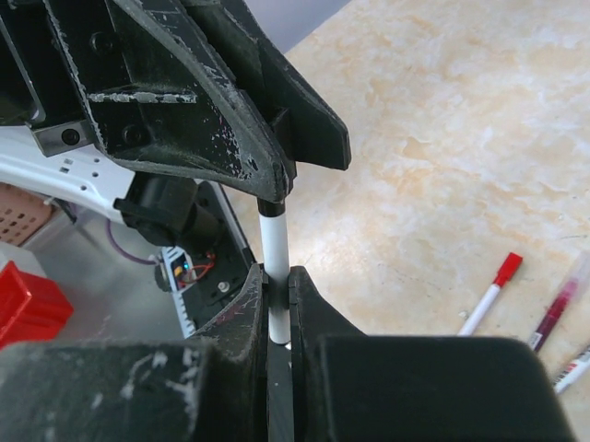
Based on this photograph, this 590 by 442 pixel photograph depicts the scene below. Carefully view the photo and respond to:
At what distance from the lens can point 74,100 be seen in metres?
0.131

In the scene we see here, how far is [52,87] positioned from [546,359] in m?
0.154

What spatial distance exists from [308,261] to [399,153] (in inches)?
6.81

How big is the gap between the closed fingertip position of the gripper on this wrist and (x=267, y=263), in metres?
0.017

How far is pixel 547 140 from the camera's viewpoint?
37.0 cm

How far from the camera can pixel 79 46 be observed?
0.365 ft

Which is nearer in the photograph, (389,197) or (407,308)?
(407,308)

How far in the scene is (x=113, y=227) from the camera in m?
0.634

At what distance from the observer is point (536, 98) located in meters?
0.393

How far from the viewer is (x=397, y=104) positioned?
47.3 cm

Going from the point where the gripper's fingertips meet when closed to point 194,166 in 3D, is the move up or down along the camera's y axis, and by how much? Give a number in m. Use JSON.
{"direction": "up", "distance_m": 0.039}

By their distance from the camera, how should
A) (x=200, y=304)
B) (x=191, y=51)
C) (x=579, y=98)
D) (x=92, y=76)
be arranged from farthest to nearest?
(x=200, y=304), (x=579, y=98), (x=92, y=76), (x=191, y=51)

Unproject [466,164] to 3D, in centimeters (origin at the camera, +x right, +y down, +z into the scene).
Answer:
(19.1, -6.6, 39.8)

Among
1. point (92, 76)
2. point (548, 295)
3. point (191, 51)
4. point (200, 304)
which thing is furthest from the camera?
point (200, 304)

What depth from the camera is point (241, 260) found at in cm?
47.4

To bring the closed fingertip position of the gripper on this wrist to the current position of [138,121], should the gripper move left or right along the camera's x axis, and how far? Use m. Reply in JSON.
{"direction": "left", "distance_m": 0.052}

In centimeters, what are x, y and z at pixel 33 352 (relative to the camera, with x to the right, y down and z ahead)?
(-2.5, 1.2, 3.4)

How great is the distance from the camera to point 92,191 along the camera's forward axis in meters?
0.379

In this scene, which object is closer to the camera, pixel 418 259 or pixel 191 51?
pixel 191 51

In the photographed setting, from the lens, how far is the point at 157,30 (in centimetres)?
9.2

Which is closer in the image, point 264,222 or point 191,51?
point 191,51

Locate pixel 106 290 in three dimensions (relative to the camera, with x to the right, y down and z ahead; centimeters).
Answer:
(-30.1, 10.7, 57.4)

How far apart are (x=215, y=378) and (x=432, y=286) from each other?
0.355 m

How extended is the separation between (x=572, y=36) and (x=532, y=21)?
52mm

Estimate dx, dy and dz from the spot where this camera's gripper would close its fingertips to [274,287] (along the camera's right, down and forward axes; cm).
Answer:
(-0.4, 0.4, -1.0)

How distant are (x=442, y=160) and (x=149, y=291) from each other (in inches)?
17.15

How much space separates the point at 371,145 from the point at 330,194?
0.084 meters
